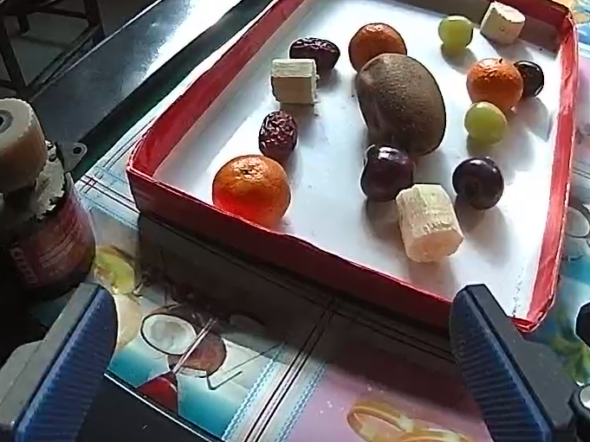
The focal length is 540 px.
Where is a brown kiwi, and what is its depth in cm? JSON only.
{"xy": [398, 92], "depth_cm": 26.9}
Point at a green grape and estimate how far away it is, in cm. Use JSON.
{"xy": [455, 29], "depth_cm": 35.2}
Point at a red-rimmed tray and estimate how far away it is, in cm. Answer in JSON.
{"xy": [508, 233], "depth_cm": 25.1}
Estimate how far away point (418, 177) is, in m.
0.276
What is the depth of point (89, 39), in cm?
158.7
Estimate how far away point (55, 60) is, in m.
1.491
